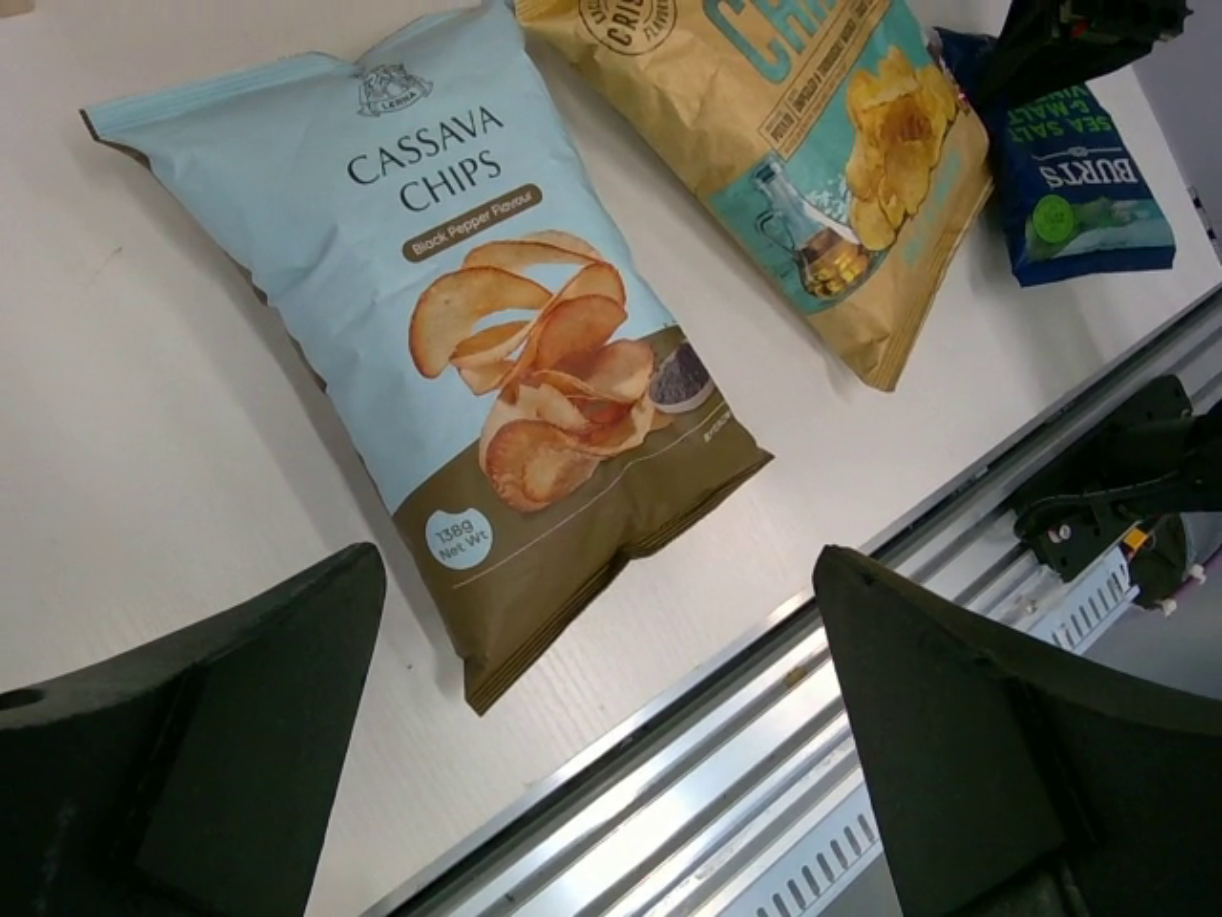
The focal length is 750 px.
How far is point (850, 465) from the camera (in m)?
0.442
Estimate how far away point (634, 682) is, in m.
0.376
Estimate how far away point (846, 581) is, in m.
0.132
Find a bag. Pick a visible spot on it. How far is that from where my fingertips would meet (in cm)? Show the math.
Where the fingertips would meet: at (604, 562), depth ≈ 14.9 cm
Bag: at (401, 195), depth ≈ 27.7 cm
Ahead = object depth − fingertip depth = 27.7 − 14.9 = 12.8 cm
Right of the fingertips ≈ -7.7 cm
Down from the fingertips ≈ -12.0 cm
Straight-line distance = √(ahead² + right² + down²) = √(12.8² + (-7.7)² + (-12.0)²) = 19.2 cm
